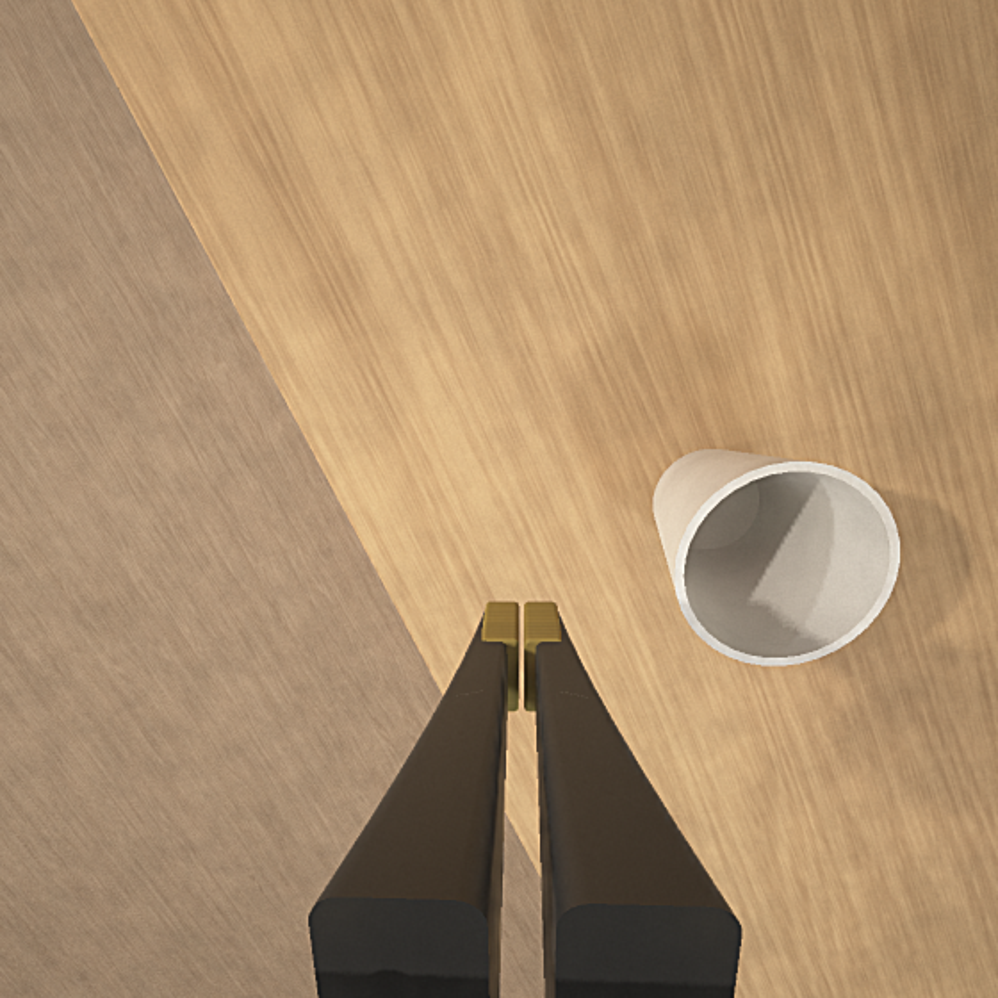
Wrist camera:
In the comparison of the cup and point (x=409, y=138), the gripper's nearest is the cup.
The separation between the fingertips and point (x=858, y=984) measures 37.9cm.
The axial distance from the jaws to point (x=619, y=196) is 12.9cm.
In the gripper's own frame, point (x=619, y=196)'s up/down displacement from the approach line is 12.3cm up.
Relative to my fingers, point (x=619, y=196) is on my right.
